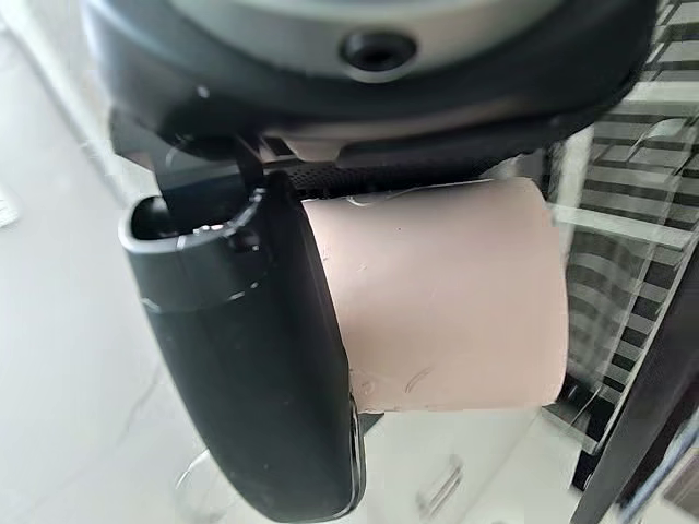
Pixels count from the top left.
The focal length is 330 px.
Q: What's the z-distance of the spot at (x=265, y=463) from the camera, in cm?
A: About 6.4 cm
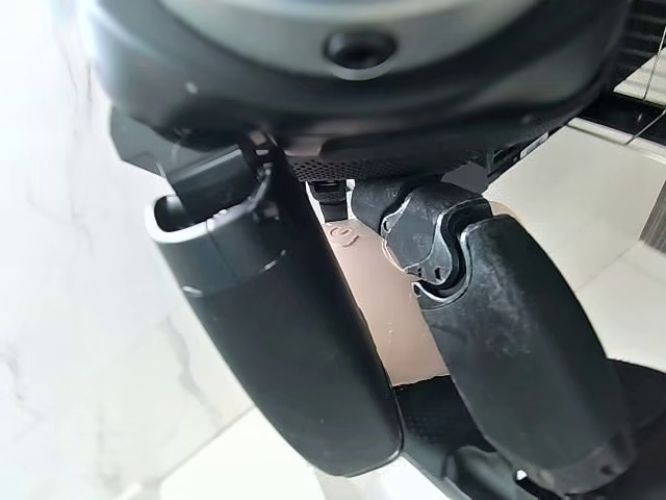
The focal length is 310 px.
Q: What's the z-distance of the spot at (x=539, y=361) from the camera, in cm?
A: About 7.0 cm
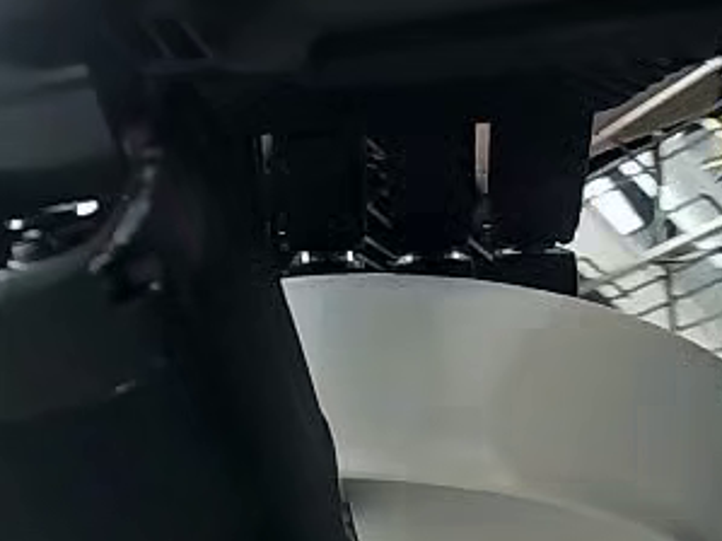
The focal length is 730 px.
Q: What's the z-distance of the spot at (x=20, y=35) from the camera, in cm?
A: About 4.9 cm
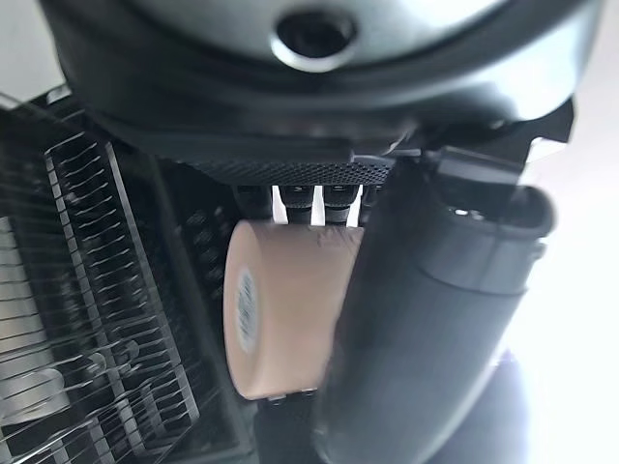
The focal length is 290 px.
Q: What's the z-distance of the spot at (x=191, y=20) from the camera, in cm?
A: About 4.0 cm
